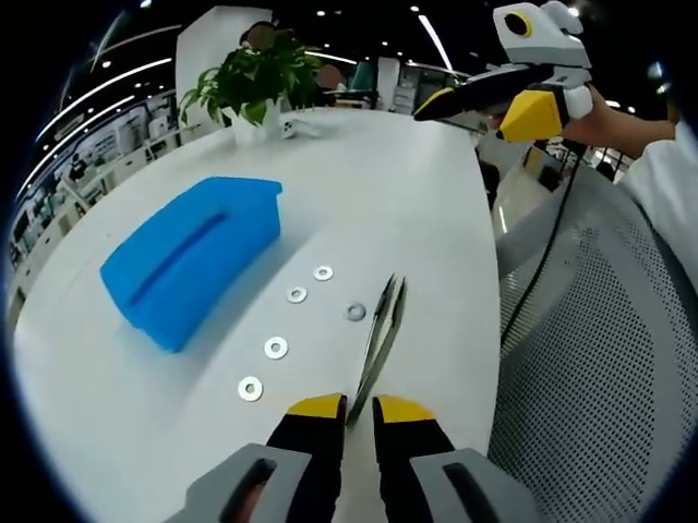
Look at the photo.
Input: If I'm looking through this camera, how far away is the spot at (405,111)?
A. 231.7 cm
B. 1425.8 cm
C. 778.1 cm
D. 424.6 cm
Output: D
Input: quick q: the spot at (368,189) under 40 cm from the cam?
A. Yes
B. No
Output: A
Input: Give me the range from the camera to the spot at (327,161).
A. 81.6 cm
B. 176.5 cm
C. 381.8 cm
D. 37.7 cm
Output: D
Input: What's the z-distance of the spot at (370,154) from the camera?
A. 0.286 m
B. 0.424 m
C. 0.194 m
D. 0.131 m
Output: B
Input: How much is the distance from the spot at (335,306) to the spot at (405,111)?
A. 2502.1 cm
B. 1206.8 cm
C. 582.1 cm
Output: C
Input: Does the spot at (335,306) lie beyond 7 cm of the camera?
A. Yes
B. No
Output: A
